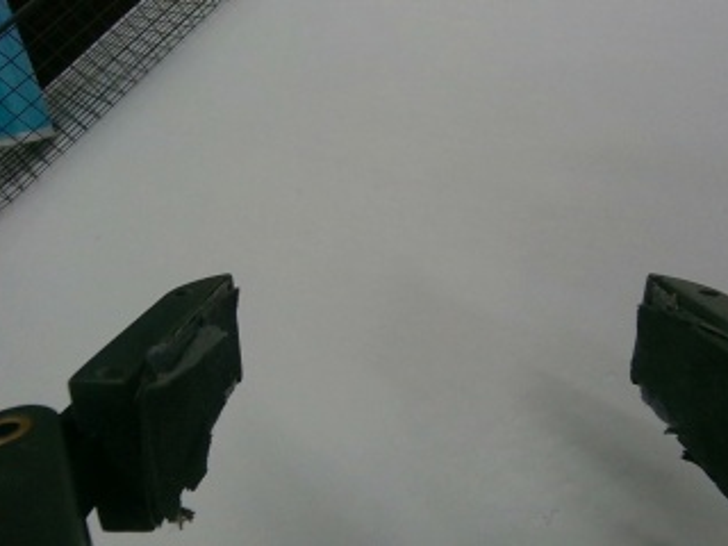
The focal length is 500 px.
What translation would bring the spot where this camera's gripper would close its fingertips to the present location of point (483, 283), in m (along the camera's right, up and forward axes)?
(0.026, 0.003, 0.059)

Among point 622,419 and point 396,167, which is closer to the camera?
point 622,419

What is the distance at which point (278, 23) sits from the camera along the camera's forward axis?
0.346 meters

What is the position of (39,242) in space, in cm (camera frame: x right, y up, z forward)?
(-20.4, 1.9, 32.3)

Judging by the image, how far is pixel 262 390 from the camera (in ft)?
0.617

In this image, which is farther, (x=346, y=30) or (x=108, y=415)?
(x=346, y=30)

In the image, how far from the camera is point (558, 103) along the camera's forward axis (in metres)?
0.198

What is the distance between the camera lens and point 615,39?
0.666 ft

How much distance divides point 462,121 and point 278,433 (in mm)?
150

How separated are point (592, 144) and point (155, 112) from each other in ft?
0.963

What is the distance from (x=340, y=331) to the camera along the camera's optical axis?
0.612ft

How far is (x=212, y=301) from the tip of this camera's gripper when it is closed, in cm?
4.9

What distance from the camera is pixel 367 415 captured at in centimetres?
16.4

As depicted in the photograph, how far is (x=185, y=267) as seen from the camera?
0.246m

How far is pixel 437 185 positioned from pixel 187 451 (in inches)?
6.08

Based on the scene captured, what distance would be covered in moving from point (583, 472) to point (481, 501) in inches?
1.13

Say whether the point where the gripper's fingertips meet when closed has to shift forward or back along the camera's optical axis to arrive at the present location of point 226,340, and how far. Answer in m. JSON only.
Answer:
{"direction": "back", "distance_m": 0.026}

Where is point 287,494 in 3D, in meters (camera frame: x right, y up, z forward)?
(-0.024, -0.072, 0.162)

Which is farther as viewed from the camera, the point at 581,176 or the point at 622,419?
the point at 581,176

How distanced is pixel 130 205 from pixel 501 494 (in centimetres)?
26.1

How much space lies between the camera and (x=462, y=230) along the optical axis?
18.6 centimetres

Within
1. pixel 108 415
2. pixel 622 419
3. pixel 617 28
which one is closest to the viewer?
pixel 108 415

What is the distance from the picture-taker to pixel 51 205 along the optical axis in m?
0.342

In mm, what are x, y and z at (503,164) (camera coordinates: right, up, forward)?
(56, 43, 194)

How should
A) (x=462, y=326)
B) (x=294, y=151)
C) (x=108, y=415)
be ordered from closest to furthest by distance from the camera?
(x=108, y=415)
(x=462, y=326)
(x=294, y=151)

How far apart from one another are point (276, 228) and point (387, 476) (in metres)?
0.126

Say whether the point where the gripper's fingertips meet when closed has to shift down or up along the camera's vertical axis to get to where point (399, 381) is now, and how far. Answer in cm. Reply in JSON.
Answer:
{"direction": "down", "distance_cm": 3.0}
